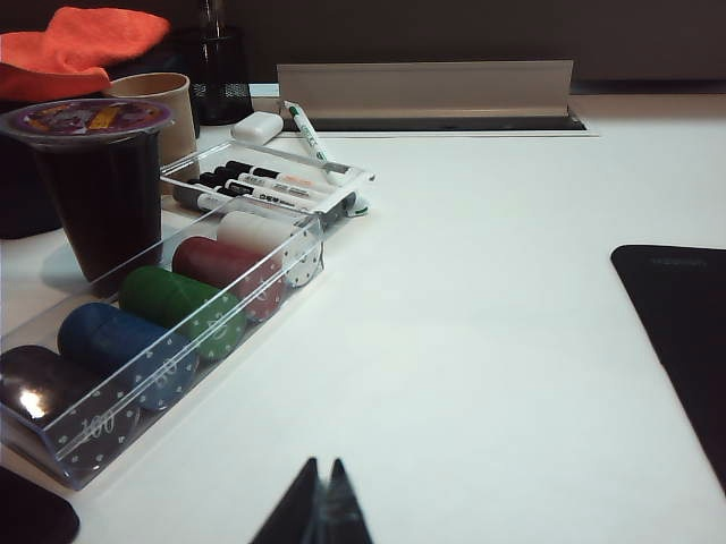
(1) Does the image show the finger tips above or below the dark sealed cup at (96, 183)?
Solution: Below
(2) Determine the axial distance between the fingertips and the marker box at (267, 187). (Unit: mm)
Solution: 357 millimeters
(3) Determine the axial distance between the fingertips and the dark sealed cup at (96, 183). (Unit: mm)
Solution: 219 millimeters
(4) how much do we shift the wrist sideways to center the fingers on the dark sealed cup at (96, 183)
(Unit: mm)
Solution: Left by 151 millimeters
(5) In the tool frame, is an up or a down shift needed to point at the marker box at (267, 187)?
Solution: Down
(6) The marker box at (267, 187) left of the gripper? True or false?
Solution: True
